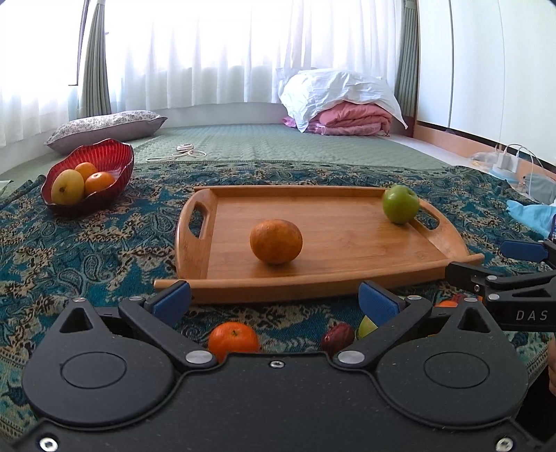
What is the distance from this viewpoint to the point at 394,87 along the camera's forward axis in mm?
1604

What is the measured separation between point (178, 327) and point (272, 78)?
166.7cm

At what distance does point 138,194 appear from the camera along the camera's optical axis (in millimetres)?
452

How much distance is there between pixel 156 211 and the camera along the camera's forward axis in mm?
373

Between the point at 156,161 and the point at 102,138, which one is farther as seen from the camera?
the point at 102,138

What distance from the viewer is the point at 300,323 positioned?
205mm

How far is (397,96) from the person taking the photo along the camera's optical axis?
1.62m

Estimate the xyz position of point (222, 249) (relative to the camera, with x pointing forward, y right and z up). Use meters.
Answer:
(0.290, -0.062, -0.034)

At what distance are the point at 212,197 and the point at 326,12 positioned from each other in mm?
1730

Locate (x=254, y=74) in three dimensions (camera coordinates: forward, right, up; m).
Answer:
(1.496, -0.146, 0.935)

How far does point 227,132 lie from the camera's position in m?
1.29

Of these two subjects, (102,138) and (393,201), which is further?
(102,138)

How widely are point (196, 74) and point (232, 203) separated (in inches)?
56.98

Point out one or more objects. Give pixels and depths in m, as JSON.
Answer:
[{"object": "wooden tray", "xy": [347, 258], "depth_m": 0.285}]

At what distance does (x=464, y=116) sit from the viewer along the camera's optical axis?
1091mm

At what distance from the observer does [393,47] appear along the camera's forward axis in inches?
57.95

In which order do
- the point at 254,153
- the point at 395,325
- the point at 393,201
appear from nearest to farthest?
the point at 395,325
the point at 393,201
the point at 254,153

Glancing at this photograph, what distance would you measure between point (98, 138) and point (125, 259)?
1.14 metres
